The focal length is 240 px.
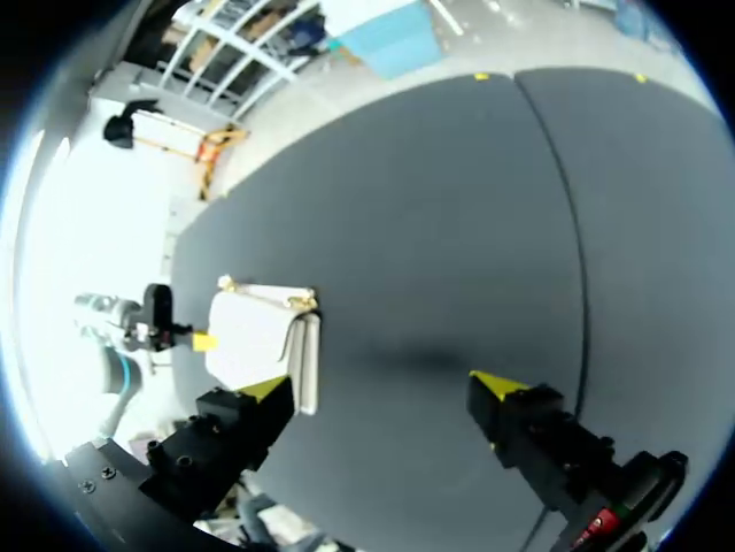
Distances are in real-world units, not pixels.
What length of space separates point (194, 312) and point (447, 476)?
67.3 centimetres

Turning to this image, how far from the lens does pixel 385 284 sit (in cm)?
24.1

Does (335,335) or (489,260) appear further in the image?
(335,335)

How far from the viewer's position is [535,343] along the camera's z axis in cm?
16.6

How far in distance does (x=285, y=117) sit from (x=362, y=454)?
252.9 cm

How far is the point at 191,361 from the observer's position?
537 millimetres

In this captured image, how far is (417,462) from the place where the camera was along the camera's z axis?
0.658ft

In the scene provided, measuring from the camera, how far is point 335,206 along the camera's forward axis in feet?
0.937

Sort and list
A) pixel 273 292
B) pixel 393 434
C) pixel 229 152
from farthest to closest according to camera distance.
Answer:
pixel 229 152
pixel 273 292
pixel 393 434

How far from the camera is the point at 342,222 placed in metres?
0.277

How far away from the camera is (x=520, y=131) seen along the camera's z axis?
180 mm

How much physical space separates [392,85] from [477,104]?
4.930ft

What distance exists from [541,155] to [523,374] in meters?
0.200

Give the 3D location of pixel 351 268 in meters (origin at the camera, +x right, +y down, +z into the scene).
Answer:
(-0.029, -0.018, 0.264)

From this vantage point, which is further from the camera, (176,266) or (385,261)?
(176,266)

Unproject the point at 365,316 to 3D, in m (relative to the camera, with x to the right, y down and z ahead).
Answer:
(-0.013, 0.032, 0.249)

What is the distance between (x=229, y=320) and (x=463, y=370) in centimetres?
30.0

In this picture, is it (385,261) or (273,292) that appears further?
(273,292)

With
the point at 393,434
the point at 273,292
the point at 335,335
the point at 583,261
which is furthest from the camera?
the point at 273,292

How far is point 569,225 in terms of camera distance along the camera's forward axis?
157mm

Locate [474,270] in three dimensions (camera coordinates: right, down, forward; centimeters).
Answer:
(8.3, -1.3, 19.9)

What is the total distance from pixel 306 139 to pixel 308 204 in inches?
5.31

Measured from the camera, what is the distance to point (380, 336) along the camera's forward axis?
0.238m
